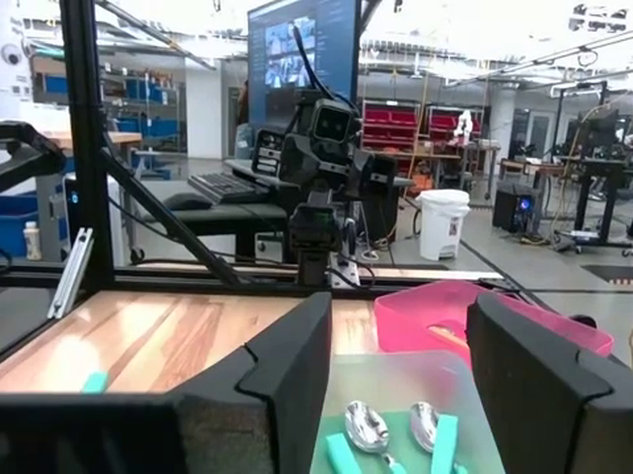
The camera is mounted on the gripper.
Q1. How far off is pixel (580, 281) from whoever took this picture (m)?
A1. The camera is 3.34 m from pixel (580, 281).

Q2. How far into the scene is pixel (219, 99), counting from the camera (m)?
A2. Close to 5.05 m.

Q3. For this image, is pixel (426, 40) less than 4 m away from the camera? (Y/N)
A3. N.

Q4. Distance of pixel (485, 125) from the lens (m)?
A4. I'd estimate 5.23 m.

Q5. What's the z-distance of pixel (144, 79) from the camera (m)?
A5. It's roughly 4.96 m from the lens.

